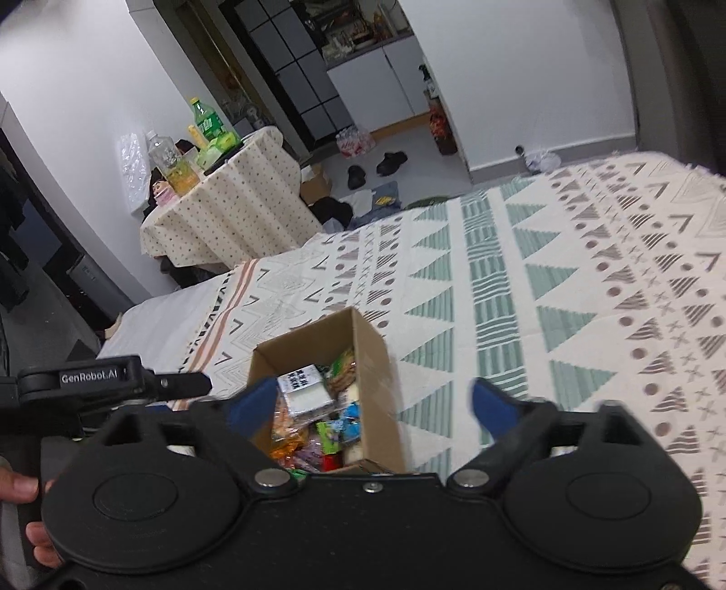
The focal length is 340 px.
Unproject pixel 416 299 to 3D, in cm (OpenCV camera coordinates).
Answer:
(6.6, 0.2, 50.7)

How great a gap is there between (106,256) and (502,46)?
2.12 metres

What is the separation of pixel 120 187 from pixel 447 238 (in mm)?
1765

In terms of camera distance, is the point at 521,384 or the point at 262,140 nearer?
the point at 521,384

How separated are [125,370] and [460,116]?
1543 millimetres

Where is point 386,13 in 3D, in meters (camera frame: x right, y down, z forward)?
(0.118, -2.429, 2.121)

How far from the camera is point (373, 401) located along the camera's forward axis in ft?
1.01

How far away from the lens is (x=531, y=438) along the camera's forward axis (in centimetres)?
6.9

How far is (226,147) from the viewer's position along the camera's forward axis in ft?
2.89

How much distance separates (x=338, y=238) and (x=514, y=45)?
3.831 ft

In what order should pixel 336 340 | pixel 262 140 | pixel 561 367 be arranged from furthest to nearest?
pixel 262 140, pixel 336 340, pixel 561 367

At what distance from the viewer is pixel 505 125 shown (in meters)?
1.31

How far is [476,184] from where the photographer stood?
1527 mm

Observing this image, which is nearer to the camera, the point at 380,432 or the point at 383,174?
the point at 380,432

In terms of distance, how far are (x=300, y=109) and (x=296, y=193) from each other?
8.087 ft

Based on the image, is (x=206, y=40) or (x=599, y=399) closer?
(x=599, y=399)

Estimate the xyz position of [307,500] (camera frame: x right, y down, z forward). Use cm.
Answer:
(-1.1, 3.5, 5.0)

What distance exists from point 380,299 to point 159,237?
755mm

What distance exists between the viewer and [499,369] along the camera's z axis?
357mm

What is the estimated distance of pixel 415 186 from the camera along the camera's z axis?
1.75 metres

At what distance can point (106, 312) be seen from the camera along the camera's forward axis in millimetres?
1949

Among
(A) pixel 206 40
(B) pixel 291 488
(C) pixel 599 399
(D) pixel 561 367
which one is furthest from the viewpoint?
(A) pixel 206 40

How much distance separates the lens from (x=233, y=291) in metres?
0.81
